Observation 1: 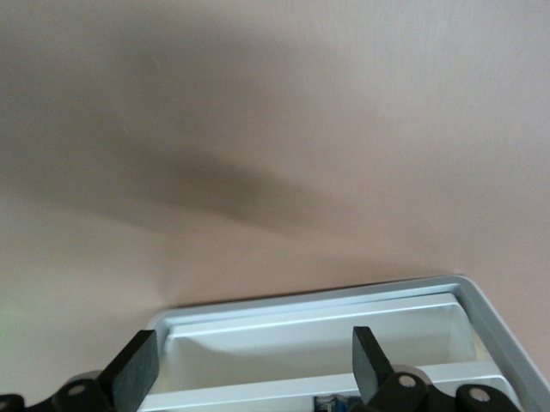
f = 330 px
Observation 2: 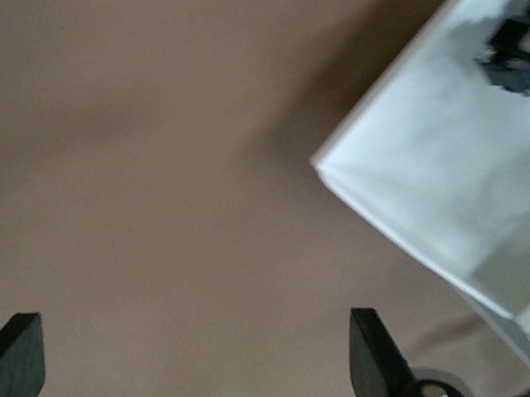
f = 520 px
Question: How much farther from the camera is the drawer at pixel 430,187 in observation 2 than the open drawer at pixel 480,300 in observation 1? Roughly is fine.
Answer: 191 mm.

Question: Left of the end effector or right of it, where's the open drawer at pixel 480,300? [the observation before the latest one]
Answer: Right.

